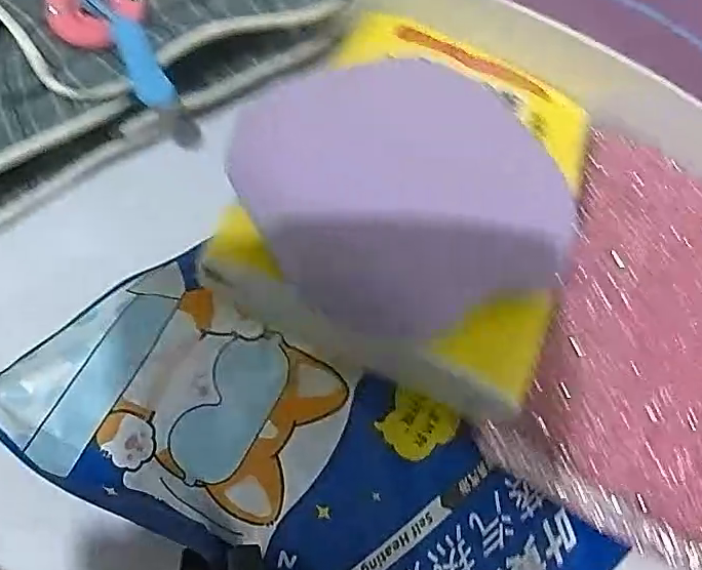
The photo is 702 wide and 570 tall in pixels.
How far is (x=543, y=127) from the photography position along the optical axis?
133mm

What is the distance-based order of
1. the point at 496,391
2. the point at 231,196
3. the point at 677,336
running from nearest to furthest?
1. the point at 496,391
2. the point at 677,336
3. the point at 231,196

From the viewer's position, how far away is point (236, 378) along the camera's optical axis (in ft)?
0.370

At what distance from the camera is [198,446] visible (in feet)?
0.355

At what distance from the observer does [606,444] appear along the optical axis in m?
0.115

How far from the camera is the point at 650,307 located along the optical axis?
0.417 ft

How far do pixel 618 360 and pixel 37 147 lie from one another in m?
0.126

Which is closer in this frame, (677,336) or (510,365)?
(510,365)

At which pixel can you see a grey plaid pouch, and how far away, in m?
(96, 64), 0.119 m

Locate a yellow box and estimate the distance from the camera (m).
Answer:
[498,351], 0.104 m

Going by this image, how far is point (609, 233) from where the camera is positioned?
133 millimetres

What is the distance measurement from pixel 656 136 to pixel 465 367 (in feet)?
0.288

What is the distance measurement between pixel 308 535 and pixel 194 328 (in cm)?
4.4

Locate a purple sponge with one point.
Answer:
(395, 207)

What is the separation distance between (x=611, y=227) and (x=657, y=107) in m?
0.035

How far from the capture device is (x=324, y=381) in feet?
0.376

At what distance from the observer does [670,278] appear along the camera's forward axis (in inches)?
5.13

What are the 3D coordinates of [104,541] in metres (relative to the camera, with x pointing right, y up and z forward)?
(-0.048, -0.050, 0.110)

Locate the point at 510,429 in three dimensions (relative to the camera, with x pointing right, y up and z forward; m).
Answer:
(0.030, -0.025, 0.113)

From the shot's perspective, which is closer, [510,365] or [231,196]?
[510,365]

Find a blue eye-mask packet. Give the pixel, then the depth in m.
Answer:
(364, 525), 0.108 m
